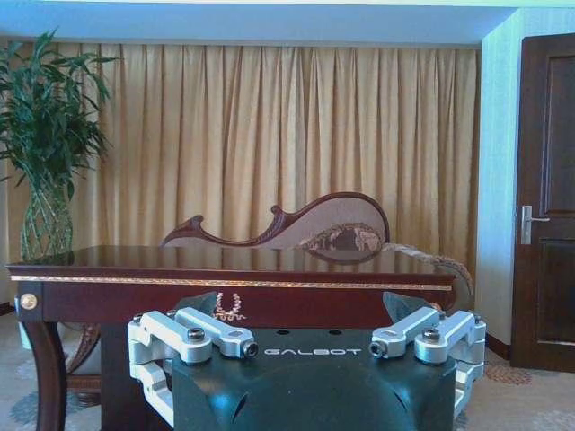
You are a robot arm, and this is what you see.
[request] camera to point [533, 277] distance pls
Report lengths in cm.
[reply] About 214.4 cm
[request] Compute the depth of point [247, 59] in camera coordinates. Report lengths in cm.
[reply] About 305.3 cm
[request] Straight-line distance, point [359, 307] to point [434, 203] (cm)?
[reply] About 240.9 cm
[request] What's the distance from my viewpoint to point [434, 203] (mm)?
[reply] About 3040 mm
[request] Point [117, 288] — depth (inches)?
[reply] About 36.9 in
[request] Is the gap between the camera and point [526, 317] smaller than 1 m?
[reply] No
